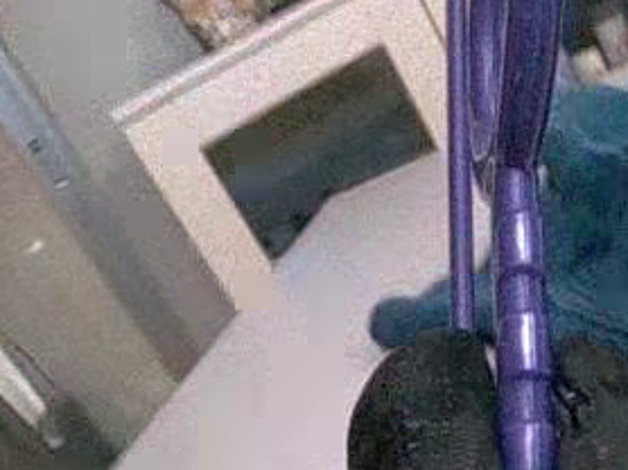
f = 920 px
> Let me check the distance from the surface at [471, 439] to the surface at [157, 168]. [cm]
101.7 cm
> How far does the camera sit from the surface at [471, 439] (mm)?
70 mm
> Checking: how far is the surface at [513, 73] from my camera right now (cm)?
8.6 cm
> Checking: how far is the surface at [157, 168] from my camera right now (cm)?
106.6 cm
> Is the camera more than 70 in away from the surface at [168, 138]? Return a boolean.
False
